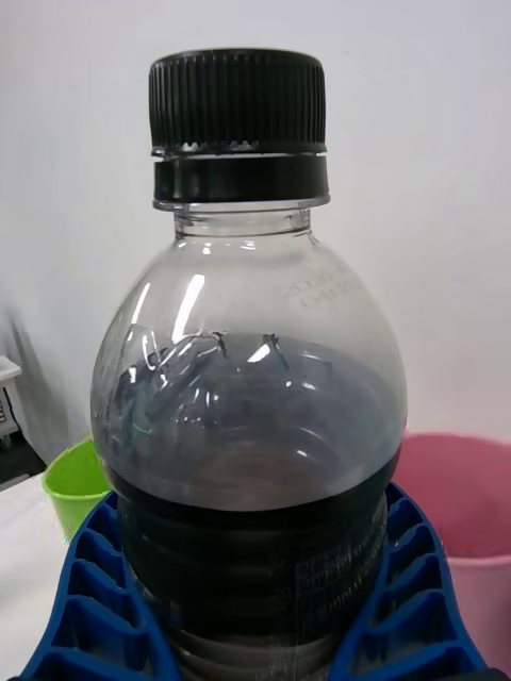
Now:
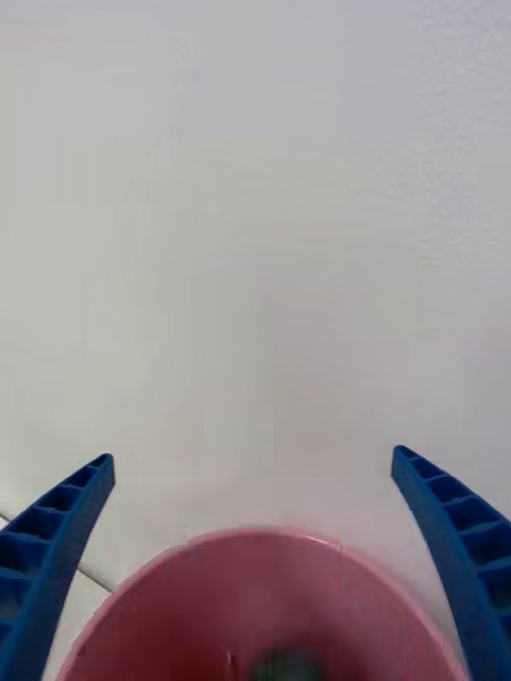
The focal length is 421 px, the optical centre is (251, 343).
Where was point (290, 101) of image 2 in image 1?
[437, 199]
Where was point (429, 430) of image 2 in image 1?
out of view
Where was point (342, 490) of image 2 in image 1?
[487, 413]
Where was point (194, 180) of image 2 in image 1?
[385, 241]
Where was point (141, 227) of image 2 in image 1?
[354, 269]
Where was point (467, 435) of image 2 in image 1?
out of view
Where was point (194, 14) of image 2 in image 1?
[384, 165]
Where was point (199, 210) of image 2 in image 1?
[389, 256]
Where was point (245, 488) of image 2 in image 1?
[422, 424]
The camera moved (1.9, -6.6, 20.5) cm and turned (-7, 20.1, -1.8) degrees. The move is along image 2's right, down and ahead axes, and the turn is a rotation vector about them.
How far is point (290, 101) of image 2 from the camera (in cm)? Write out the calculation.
In image 1: (437, 199)
Lens distortion: small
With the camera's turn undone = (437, 199) rotated by (7, -20.1, 1.8) degrees = (288, 158)
Shift in y = 158 - 101 = 57 px
Pixels from centre = 158 - 343 = -185 px
Depth = (focal length · move down - pixels from centre · move ahead) / shift = (421 · (-6.6) - (-185) · 20.5) / 57 = (-2778.6 - (-3792.5)) / 57 = 1013.9 / 57 = 17.8 cm
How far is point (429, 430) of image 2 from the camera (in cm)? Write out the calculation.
In image 1: out of view, so can't triangulate
Depth by eye ≈ 20.2 cm
